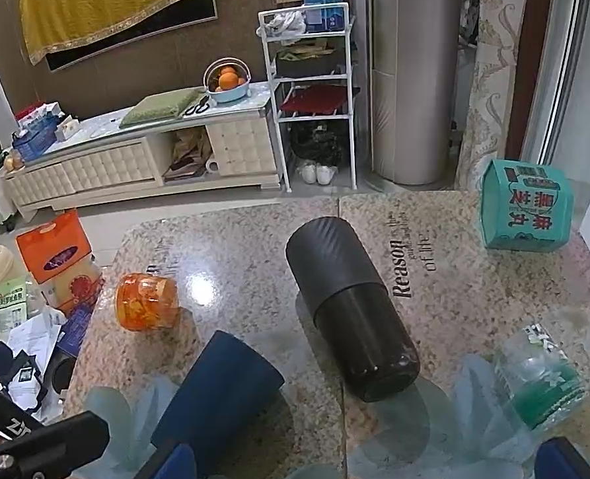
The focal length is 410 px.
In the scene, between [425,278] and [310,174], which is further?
[310,174]

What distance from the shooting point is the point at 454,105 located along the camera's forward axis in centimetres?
157.3

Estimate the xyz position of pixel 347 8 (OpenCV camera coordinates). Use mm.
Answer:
(144, -837, 1276)

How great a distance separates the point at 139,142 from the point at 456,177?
1421 mm

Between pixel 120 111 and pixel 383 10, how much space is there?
141.2 centimetres

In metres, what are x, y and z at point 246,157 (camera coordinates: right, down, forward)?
(-0.222, -0.367, 1.779)

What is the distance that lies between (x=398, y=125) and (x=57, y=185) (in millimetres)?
1798

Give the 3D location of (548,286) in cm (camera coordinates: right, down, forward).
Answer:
(28.4, 4.3, 39.2)

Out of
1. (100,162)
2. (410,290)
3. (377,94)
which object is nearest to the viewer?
(410,290)

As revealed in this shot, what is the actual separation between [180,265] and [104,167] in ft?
5.499

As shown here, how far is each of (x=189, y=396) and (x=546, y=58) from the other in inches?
58.99

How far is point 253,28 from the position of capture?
5.640 feet

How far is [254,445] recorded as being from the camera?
0.323m

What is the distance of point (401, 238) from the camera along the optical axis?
47.9 centimetres

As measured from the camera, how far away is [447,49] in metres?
1.359

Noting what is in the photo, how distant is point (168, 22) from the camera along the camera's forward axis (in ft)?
5.560

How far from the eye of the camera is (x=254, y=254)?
1.638 ft

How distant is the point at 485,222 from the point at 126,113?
1977 mm

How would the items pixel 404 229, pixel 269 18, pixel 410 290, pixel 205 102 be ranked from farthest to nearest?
1. pixel 205 102
2. pixel 269 18
3. pixel 404 229
4. pixel 410 290

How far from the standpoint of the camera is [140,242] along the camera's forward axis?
0.565m

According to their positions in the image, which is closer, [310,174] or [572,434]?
[572,434]

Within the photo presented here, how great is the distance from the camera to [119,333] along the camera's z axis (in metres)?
0.448

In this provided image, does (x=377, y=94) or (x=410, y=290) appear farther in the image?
(x=377, y=94)
